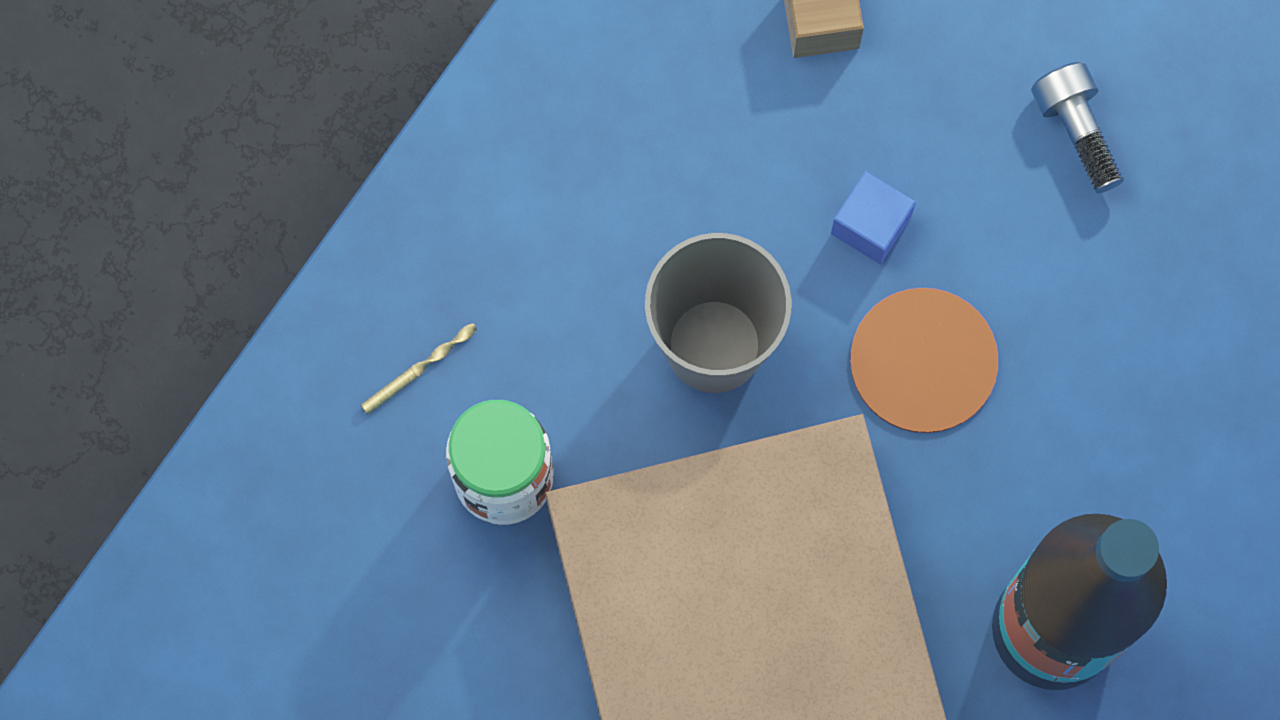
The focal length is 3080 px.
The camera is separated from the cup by 1.9 meters.
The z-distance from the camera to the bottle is 1.7 meters.
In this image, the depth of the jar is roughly 1.8 meters.
